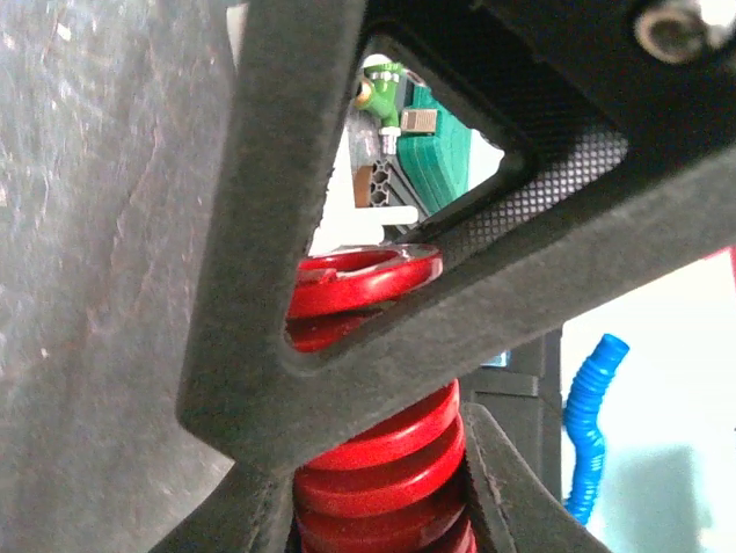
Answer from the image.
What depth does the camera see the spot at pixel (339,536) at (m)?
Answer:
0.070 metres.
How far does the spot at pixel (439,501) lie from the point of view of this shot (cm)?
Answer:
7.3 centimetres.
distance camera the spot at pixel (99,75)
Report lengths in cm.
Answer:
18.5 centimetres.
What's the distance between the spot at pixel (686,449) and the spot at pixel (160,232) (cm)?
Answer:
54.5 centimetres.
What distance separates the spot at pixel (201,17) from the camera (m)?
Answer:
0.238 metres.
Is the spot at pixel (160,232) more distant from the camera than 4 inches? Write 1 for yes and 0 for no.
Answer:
1
